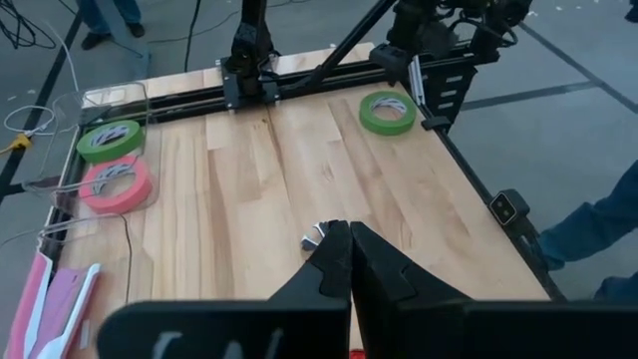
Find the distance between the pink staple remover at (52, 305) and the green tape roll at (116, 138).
Roughly 35.7 centimeters
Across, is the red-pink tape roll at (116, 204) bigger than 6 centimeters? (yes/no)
Yes
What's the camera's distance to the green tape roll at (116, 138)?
Roughly 66.7 centimeters
